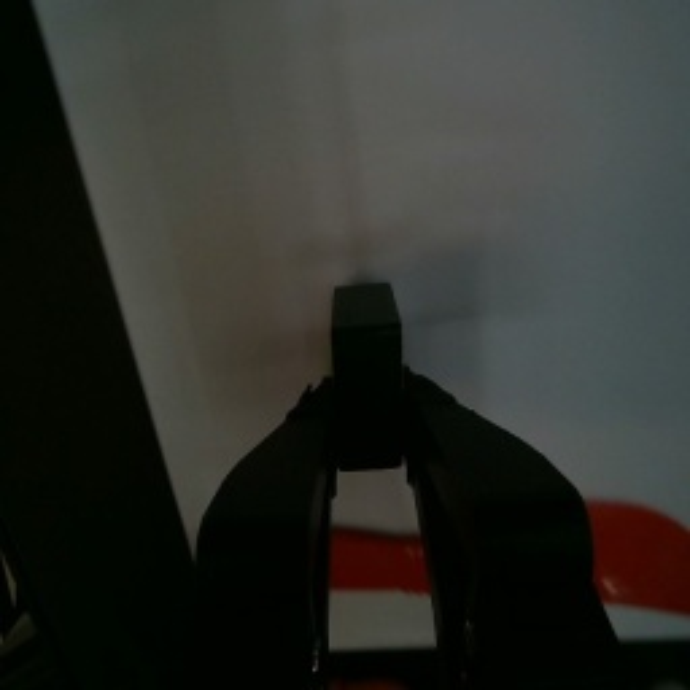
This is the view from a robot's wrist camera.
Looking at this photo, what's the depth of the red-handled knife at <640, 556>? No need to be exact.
18 cm
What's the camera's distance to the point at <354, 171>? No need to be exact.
15 cm
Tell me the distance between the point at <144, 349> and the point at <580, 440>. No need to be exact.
18 cm
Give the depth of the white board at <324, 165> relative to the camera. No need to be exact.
15 cm
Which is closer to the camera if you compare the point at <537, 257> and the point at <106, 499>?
the point at <537, 257>
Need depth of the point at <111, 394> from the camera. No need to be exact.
18 cm
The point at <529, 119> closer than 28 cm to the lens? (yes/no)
yes
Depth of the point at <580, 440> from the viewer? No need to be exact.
17 cm
